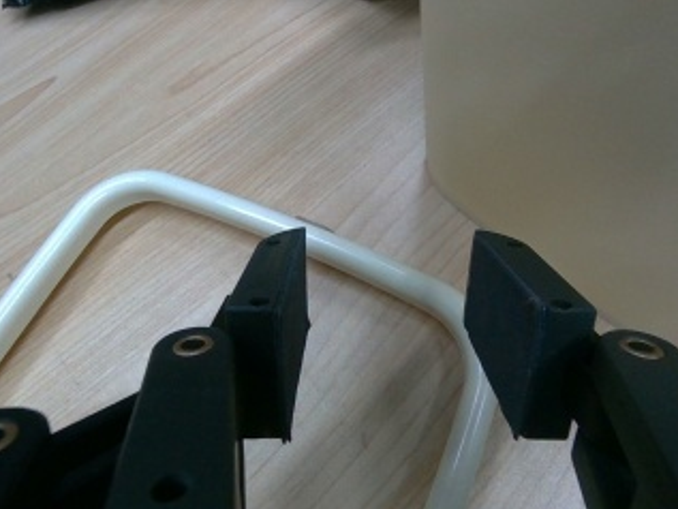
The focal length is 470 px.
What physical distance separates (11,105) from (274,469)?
20.5 centimetres

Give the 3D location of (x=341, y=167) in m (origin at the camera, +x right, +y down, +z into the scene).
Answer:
(0.001, -0.033, 0.179)

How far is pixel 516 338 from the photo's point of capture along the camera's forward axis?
8.1 centimetres

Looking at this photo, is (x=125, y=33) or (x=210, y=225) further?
(x=125, y=33)

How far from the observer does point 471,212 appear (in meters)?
0.16

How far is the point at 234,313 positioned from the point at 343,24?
17.8cm

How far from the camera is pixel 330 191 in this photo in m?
0.18

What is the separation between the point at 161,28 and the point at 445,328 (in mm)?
196

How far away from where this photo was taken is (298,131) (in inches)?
7.44

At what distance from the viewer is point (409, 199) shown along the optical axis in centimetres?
17.0

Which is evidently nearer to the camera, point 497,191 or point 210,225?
point 497,191

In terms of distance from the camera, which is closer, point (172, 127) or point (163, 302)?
point (163, 302)

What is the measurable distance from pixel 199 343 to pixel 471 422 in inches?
3.52

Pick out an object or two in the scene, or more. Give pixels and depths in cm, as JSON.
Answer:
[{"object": "cream loop handle", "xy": [97, 208], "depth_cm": 17.1}]

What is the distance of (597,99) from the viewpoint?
0.08 meters

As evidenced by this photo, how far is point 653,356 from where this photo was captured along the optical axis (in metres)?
0.07

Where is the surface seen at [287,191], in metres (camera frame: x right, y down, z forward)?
(-0.020, -0.024, 0.179)

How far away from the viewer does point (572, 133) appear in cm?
8.9
